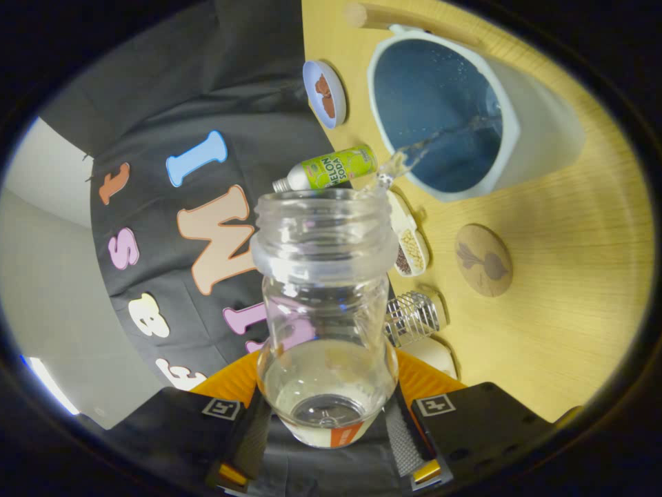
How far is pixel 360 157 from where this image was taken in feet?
1.138

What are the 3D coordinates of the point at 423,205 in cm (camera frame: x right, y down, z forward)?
(12.6, -6.8, 28.5)

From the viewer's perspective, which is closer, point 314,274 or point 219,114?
point 314,274

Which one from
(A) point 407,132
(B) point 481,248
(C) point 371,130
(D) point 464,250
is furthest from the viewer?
(C) point 371,130

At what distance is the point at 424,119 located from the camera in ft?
0.312

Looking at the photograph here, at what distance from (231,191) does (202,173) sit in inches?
6.84

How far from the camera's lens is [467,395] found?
0.192ft

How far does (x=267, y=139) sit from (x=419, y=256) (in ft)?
2.389

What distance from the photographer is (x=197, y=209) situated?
2.445 feet

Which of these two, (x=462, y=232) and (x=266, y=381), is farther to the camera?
(x=462, y=232)

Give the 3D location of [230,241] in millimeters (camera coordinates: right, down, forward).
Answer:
(-358, -30, 751)

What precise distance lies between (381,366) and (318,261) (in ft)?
0.206

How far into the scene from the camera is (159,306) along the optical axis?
0.757 metres

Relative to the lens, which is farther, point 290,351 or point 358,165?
point 358,165

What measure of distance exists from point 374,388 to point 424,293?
288 mm

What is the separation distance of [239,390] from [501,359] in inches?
11.45

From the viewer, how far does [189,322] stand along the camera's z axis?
75.8cm

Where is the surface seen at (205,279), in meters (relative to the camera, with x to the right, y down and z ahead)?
(-0.478, 0.132, 0.756)

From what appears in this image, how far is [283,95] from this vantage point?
70.0cm

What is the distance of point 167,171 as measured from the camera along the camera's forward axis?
2.412ft

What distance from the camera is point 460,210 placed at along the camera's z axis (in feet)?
0.703

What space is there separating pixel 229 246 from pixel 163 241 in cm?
33.3

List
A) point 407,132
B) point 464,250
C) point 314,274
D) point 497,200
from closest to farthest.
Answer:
point 314,274, point 407,132, point 497,200, point 464,250
